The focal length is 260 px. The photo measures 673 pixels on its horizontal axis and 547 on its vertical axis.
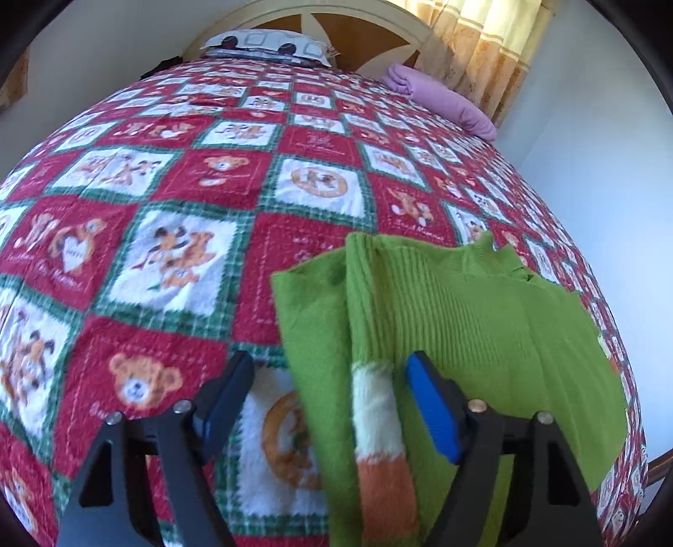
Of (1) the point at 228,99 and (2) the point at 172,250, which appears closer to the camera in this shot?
(2) the point at 172,250

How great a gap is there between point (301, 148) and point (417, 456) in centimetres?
27.9

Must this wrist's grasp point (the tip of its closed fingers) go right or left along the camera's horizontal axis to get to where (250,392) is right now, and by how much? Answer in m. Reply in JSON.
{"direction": "left", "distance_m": 0.036}

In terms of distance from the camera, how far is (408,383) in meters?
0.110

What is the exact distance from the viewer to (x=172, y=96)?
30.6cm

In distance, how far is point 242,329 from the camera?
0.124m

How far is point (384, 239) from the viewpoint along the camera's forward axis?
0.166 m

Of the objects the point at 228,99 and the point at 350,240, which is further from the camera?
the point at 228,99

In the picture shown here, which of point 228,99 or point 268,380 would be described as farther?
point 228,99

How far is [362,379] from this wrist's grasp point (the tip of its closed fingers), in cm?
3.6

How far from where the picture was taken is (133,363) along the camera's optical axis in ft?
0.313

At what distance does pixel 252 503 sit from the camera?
0.077 metres

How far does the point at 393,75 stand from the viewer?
0.925 meters

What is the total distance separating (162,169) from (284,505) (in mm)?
256

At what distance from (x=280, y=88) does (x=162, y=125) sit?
0.340 meters

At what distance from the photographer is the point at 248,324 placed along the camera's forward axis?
0.415 feet

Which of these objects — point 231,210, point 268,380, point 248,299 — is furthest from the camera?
point 231,210

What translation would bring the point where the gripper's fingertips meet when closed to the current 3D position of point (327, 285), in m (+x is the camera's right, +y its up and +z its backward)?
(-0.001, 0.036, -0.002)

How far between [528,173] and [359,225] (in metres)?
2.202

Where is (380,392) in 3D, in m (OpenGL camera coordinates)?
(0.020, -0.042, -0.095)

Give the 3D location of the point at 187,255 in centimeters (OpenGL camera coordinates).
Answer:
(-8.6, 2.0, -13.9)

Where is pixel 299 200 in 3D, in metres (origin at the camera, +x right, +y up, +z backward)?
(-0.023, 0.066, -0.188)

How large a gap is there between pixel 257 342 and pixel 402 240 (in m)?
0.115

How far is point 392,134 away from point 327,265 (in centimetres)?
40.2

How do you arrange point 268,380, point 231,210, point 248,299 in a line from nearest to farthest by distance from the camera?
point 268,380 → point 248,299 → point 231,210

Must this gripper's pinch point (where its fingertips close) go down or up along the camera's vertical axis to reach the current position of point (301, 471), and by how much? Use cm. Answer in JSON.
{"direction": "down", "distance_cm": 4.7}

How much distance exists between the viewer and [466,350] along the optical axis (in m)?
0.139
